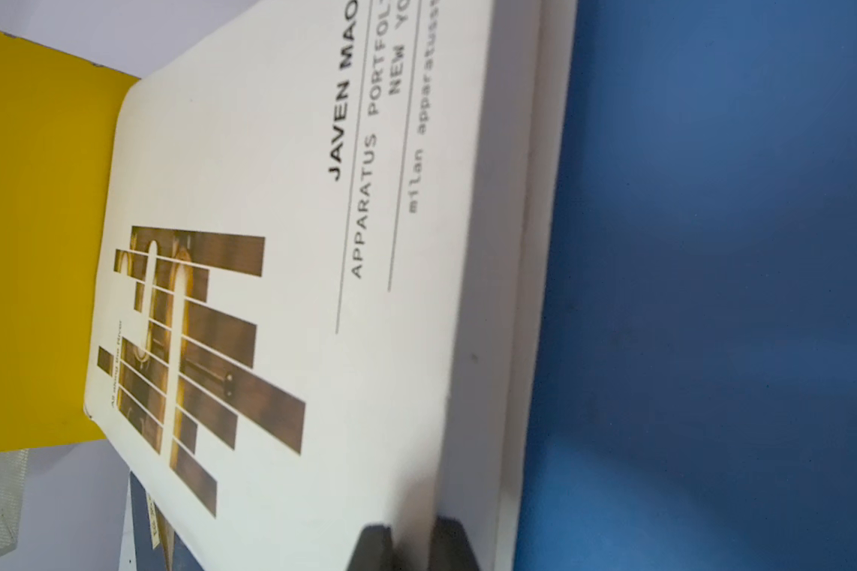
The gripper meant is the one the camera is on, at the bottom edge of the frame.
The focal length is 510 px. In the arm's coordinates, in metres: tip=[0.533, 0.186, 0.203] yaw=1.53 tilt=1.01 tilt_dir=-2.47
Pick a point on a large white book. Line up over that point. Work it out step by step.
Large white book: at (322, 281)
Spot straight below the gripper: (401, 548)
Gap right in the picture ≈ -0.027 m
Gap up in the picture ≈ 0.051 m
Picture right, in the arm's axes = (cos(yaw), sin(yaw)) = (cos(1.53), sin(1.53)) = (0.041, 0.999)
Picture up, in the arm's axes = (-sin(yaw), cos(yaw)) = (-0.999, 0.041)
Move = gap right × picture right + gap up × picture up = -0.027 × (0.041, 0.999) + 0.051 × (-0.999, 0.041) = (-0.052, -0.025) m
Goal = tip + move = (0.533, 0.186) + (-0.052, -0.025) = (0.481, 0.161) m
Length of the move = √((-0.052)² + (-0.025)²) = 0.058 m
Lined up before moving (within 0.02 m)? 0.058 ≥ 0.02, so no
